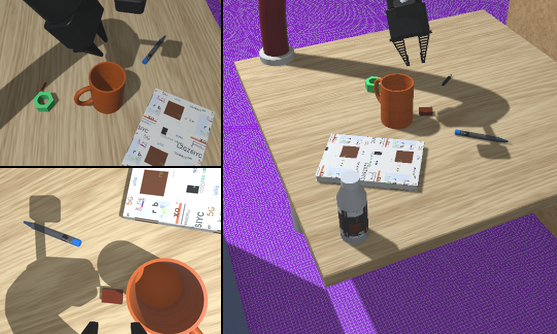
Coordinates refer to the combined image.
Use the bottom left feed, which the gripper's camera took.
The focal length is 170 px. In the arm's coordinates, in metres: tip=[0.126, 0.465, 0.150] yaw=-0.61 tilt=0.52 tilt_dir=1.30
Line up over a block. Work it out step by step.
Block: at (112, 296)
Where the gripper would land: (130, 294)
Error right in the image ≈ -0.025 m
Error up in the image ≈ -0.001 m
Image right, in the arm's axes = (cos(yaw), sin(yaw)) = (cos(-0.61), sin(-0.61)) = (0.820, -0.573)
Image up, in the arm's axes = (-sin(yaw), cos(yaw)) = (0.573, 0.820)
Move = error right · image right + error up · image up = -0.025 · (0.820, -0.573) + (-0.001) · (0.573, 0.820) = (-0.021, 0.014) m
New position = tip + move = (0.126, 0.465) + (-0.021, 0.014) = (0.105, 0.479) m
Length of the move = √((-0.021)² + 0.014²) = 0.025 m
Lined up before moving (within 0.02 m)? 0.025 ≥ 0.02, so no
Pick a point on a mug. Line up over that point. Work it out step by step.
Mug: at (167, 297)
Where the gripper would land: (130, 294)
Error right in the image ≈ 0.052 m
Error up in the image ≈ 0.000 m
Image right, in the arm's axes = (cos(yaw), sin(yaw)) = (cos(-0.61), sin(-0.61)) = (0.820, -0.573)
Image up, in the arm's axes = (-sin(yaw), cos(yaw)) = (0.573, 0.820)
Move = error right · image right + error up · image up = 0.052 · (0.820, -0.573) + 0.000 · (0.573, 0.820) = (0.043, -0.030) m
New position = tip + move = (0.126, 0.465) + (0.043, -0.030) = (0.169, 0.435) m
Length of the move = √(0.043² + (-0.030)²) = 0.052 m
Lined up before moving (within 0.02 m)? 0.052 ≥ 0.02, so no
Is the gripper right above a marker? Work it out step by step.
Marker: at (53, 233)
Where the gripper would land: (130, 294)
Error right in the image ≈ -0.122 m
Error up in the image ≈ 0.093 m
Image right, in the arm's axes = (cos(yaw), sin(yaw)) = (cos(-0.61), sin(-0.61)) = (0.820, -0.573)
Image up, in the arm's axes = (-sin(yaw), cos(yaw)) = (0.573, 0.820)
Move = error right · image right + error up · image up = -0.122 · (0.820, -0.573) + 0.093 · (0.573, 0.820) = (-0.047, 0.146) m
New position = tip + move = (0.126, 0.465) + (-0.047, 0.146) = (0.079, 0.611) m
Length of the move = √((-0.047)² + 0.146²) = 0.153 m
Lined up (within 0.02 m)? 0.153 ≥ 0.02, so no
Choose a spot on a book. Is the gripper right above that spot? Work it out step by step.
Book: at (176, 197)
Where the gripper would land: (130, 294)
Error right in the image ≈ 0.065 m
Error up in the image ≈ 0.138 m
Image right, in the arm's axes = (cos(yaw), sin(yaw)) = (cos(-0.61), sin(-0.61)) = (0.820, -0.573)
Image up, in the arm's axes = (-sin(yaw), cos(yaw)) = (0.573, 0.820)
Move = error right · image right + error up · image up = 0.065 · (0.820, -0.573) + 0.138 · (0.573, 0.820) = (0.132, 0.076) m
New position = tip + move = (0.126, 0.465) + (0.132, 0.076) = (0.258, 0.541) m
Length of the move = √(0.132² + 0.076²) = 0.152 m
Lined up (within 0.02 m)? 0.152 ≥ 0.02, so no
